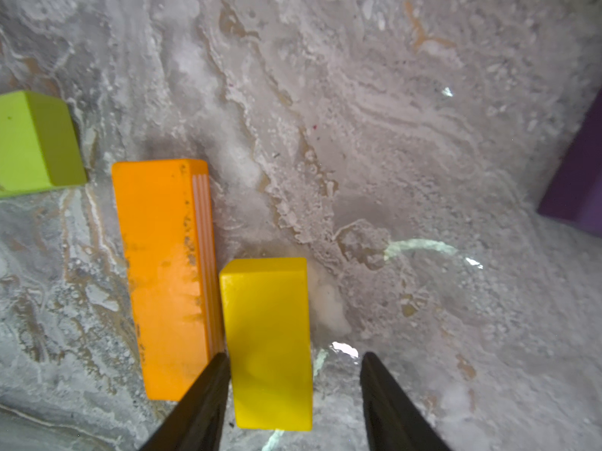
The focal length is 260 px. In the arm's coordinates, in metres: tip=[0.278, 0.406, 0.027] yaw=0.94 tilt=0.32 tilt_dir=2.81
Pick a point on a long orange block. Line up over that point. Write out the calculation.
Long orange block: pixel (163, 275)
Where the gripper would land: (293, 368)
Gap right in the picture ≈ -0.046 m
Gap up in the picture ≈ 0.033 m
Picture right, in the arm's axes = (cos(yaw), sin(yaw)) = (cos(0.94), sin(0.94)) = (0.590, 0.808)
Picture up, in the arm's axes = (-sin(yaw), cos(yaw)) = (-0.808, 0.590)
Move = gap right × picture right + gap up × picture up = -0.046 × (0.590, 0.808) + 0.033 × (-0.808, 0.590) = (-0.054, -0.018) m
Target = tip + move = (0.278, 0.406) + (-0.054, -0.018) = (0.224, 0.388) m
Length of the move = √((-0.054)² + (-0.018)²) = 0.057 m
Lined up before moving (within 0.02 m)? 0.057 ≥ 0.02, so no
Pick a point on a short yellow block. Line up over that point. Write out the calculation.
Short yellow block: pixel (266, 334)
Where the gripper would land: (293, 368)
Gap right in the picture ≈ -0.010 m
Gap up in the picture ≈ 0.014 m
Picture right, in the arm's axes = (cos(yaw), sin(yaw)) = (cos(0.94), sin(0.94)) = (0.590, 0.808)
Picture up, in the arm's axes = (-sin(yaw), cos(yaw)) = (-0.808, 0.590)
Move = gap right × picture right + gap up × picture up = -0.010 × (0.590, 0.808) + 0.014 × (-0.808, 0.590) = (-0.017, 0.000) m
Target = tip + move = (0.278, 0.406) + (-0.017, 0.000) = (0.261, 0.406) m
Length of the move = √((-0.017)² + 0.000²) = 0.017 m
Lined up before moving (within 0.02 m)? 0.017 < 0.02, so yes
